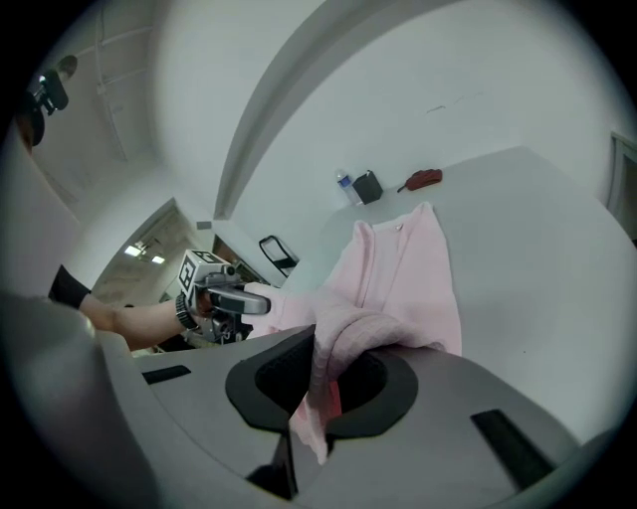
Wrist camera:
### Which is the far one, point (298, 200) or point (399, 256)?
(A) point (298, 200)
(B) point (399, 256)
A

### What's the distance between point (257, 188) and point (201, 160)?
(A) 37.0 cm
(B) 54.9 cm
B

### Depth-wise, which is further back, point (266, 263) or point (257, 188)?
(A) point (266, 263)
(B) point (257, 188)
A

### Need the farther of point (286, 287) and point (201, 160) from the camera.
(A) point (201, 160)
(B) point (286, 287)
A

### Tell me how far into the scene point (461, 301) sits, measured from the camera.
(A) 12.3 cm
(B) 17.7 cm
B

